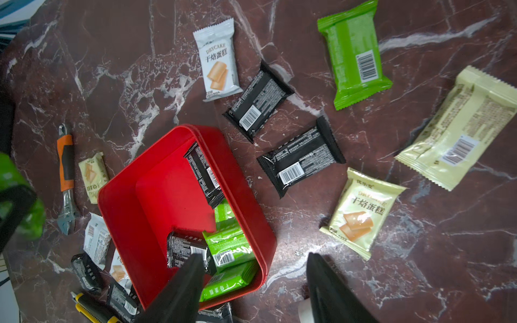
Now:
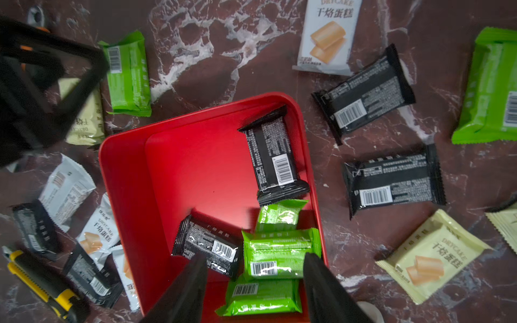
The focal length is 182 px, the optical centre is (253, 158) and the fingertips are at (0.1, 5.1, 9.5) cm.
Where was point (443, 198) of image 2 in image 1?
[342, 157]
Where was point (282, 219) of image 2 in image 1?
[230, 214]
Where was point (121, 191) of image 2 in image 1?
[118, 225]
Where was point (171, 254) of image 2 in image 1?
[168, 266]
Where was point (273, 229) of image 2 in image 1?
[226, 225]
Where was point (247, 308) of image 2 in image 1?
[212, 292]
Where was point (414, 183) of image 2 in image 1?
[316, 153]
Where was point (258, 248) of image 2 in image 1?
[215, 242]
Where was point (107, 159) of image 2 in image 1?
[104, 205]
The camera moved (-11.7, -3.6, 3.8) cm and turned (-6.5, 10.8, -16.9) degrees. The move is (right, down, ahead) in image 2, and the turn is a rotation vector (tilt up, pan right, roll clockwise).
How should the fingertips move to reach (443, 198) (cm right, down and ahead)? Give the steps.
Match in image 1: (342, 157)
Lens distortion: small
With the camera's turn undone = (342, 157) rotated by (6.5, -10.8, 16.9) degrees = (303, 157)
Shift in x = 303 - 443 = -140 px
Pixels from centre = 303 - 253 = 50 px
Depth = (focal length · move right - pixels from centre · move ahead) / shift = (182 · (-11.7) - 50 · 3.8) / (-140) = (-2129.4 - 190) / (-140) = -2319.4 / (-140) = 16.6 cm
Right of the camera ≈ 17.4 cm
Down from the camera ≈ 3.4 cm
Offset = (right, down, depth) - fingertips = (17.4, 3.4, 16.6) - (0.1, 5.1, 9.5) = (17.3, -1.7, 7.1) cm
If I closed now, would that point be between the fingertips? no
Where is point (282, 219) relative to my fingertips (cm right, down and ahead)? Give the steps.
Match in image 1: (230, 214)
Lens distortion: small
With the camera's turn undone = (230, 214) rotated by (6.5, -10.8, 16.9) degrees = (182, 180)
Shift in x = 182 - 282 = -100 px
Pixels from centre = 182 - 253 = -71 px
Depth = (focal length · move right - pixels from centre · move ahead) / shift = (182 · (-11.7) - (-71) · 3.8) / (-100) = (-2129.4 - (-269.8)) / (-100) = -1859.6 / (-100) = 18.6 cm
Right of the camera ≈ 3.0 cm
Down from the camera ≈ 5.8 cm
Offset = (right, down, depth) - fingertips = (3.0, 5.8, 18.6) - (0.1, 5.1, 9.5) = (2.9, 0.7, 9.1) cm
If I closed now, would that point be between the fingertips? no
